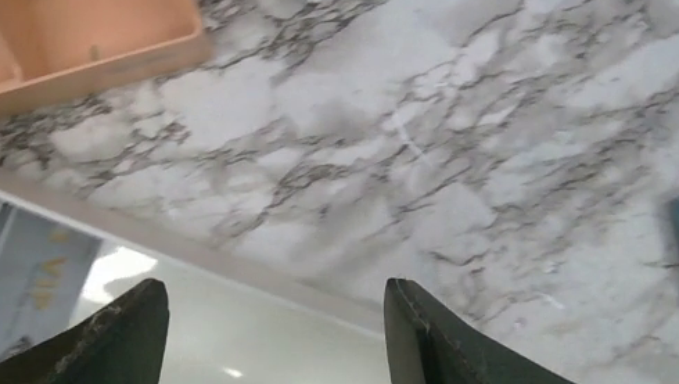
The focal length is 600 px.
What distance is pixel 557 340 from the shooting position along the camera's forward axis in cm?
31.6

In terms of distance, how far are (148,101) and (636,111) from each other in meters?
0.25

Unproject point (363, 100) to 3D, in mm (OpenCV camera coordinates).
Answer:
(12, -47, 311)

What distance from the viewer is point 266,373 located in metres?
0.30

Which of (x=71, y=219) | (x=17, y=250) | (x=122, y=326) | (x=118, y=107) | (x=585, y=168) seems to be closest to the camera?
(x=122, y=326)

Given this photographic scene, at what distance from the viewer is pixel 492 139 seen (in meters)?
0.32

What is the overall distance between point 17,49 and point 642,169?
1.023ft

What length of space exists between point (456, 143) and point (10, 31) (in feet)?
0.71

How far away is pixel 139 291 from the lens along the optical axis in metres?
0.13

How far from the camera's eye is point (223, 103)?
305mm

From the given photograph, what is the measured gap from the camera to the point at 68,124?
298 millimetres

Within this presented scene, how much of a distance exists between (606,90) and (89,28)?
0.878 ft

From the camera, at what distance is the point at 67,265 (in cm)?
27.9

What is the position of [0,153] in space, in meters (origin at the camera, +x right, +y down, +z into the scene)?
(-0.171, -0.020, 0.294)

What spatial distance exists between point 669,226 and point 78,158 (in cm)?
30.9

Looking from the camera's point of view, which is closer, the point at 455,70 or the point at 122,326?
the point at 122,326

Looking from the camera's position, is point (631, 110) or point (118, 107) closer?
point (118, 107)

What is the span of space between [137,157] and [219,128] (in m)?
0.04

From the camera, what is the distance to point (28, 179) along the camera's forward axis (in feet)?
0.97

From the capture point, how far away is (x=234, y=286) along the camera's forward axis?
0.934 feet

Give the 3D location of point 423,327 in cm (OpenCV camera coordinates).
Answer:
(1.5, 2.5, 11.0)

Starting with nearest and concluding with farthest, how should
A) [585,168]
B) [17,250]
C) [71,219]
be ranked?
[71,219] < [17,250] < [585,168]

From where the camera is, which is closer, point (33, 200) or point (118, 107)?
point (33, 200)
